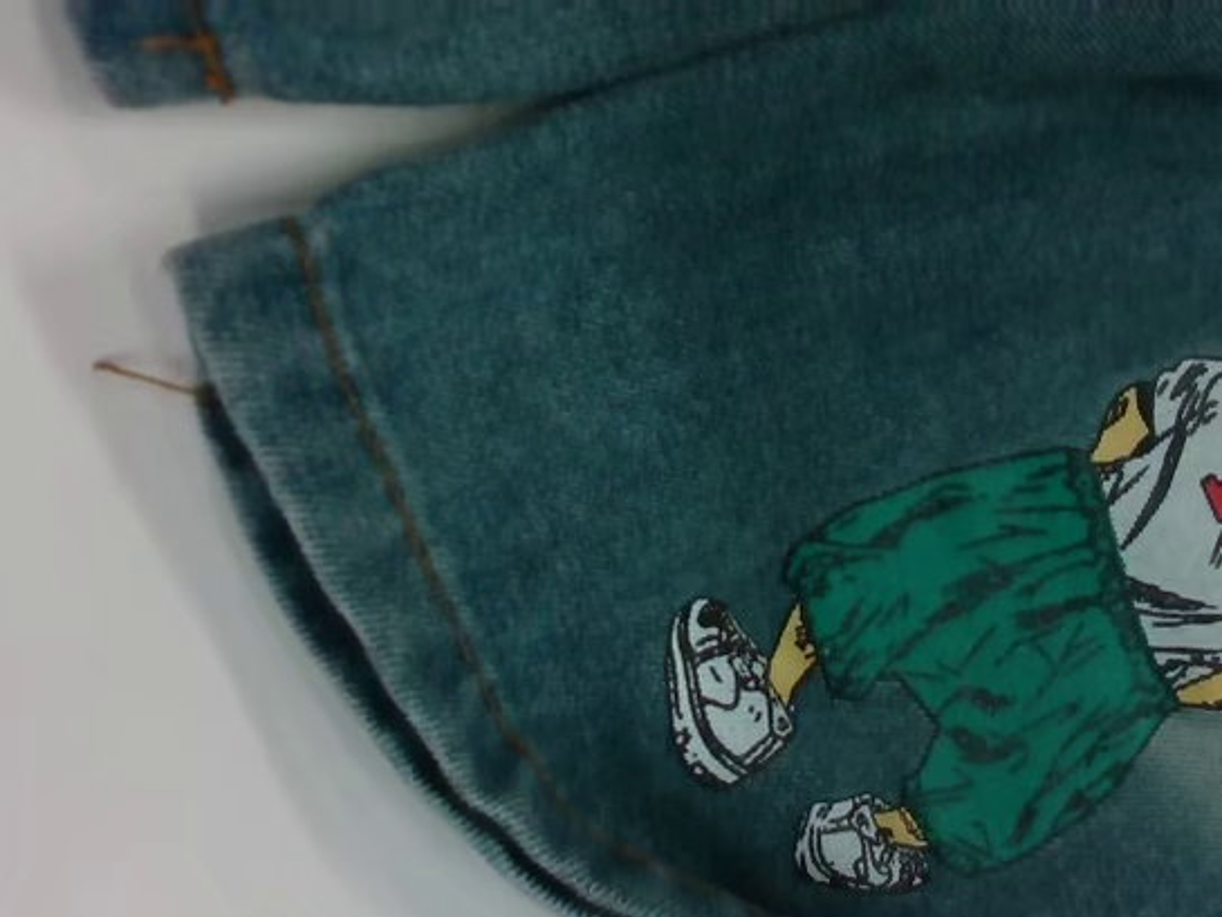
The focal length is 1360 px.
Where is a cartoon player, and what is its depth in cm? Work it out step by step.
Location: (1054, 599)
Opposite edges: (1002, 461), (1133, 759)
Size in the image = √((1133 - 1002)² + (759 - 461)²) = 326 px
Real size ≈ 5.4 cm
Distance from the camera = focal length · real size / size in the image = 1360 · 5.4 / 326 = 22.5 cm
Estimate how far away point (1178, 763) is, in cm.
22.7
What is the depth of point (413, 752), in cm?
18.1
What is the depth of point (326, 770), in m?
0.177
